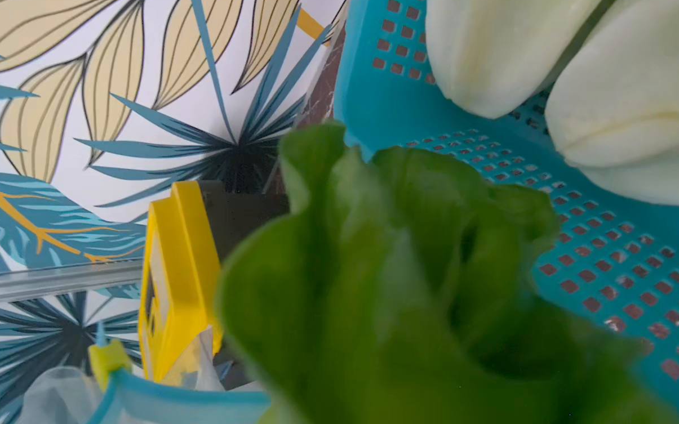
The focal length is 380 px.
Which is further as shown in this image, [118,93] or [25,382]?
[25,382]

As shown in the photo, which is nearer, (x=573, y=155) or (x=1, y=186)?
(x=573, y=155)

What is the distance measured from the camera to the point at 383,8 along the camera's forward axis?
236 mm

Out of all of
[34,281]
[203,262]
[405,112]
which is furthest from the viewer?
[34,281]

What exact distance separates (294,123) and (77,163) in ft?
0.927

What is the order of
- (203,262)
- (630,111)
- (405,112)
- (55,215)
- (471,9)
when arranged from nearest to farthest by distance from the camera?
(630,111), (471,9), (405,112), (203,262), (55,215)

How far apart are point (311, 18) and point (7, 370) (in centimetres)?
65.7

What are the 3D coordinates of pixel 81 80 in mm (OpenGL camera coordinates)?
(-272, 129, -447)

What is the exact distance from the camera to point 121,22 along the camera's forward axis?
1.354 ft

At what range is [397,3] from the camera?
23.7 centimetres

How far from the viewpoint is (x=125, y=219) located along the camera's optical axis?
65.3 centimetres

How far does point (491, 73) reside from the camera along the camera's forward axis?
0.656 feet

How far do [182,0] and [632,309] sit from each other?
1.474 feet

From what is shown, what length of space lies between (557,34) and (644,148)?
0.227 ft

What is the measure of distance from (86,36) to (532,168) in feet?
1.421

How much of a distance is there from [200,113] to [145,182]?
0.147m

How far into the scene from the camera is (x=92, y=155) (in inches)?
20.90

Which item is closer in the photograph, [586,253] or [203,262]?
[586,253]

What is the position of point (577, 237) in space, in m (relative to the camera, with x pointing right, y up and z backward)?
(0.120, -0.012, -0.178)

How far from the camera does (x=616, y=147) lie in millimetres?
146

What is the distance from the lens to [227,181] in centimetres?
65.4

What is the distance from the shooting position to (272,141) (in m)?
0.610

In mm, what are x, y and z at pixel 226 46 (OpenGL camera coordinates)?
(-126, 176, -464)
